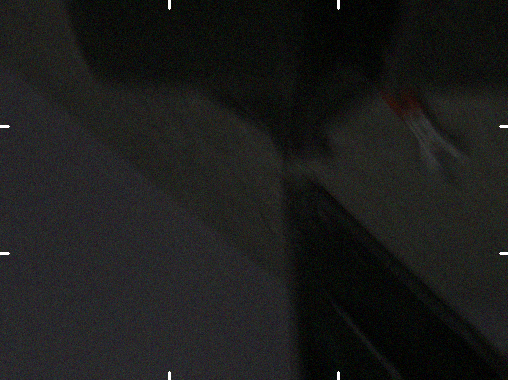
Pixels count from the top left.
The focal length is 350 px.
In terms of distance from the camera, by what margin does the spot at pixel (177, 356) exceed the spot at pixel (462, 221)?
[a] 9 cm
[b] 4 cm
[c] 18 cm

c

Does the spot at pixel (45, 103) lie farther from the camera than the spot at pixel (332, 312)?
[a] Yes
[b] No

a

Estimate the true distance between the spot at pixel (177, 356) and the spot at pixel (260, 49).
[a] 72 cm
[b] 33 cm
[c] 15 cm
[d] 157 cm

a

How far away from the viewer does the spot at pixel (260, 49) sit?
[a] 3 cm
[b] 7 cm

a

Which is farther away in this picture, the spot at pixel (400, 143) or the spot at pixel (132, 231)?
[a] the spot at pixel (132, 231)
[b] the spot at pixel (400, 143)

a

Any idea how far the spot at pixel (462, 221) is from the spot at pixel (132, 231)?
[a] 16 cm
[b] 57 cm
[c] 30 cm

b

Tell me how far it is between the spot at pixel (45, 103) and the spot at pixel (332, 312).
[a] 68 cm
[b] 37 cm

a

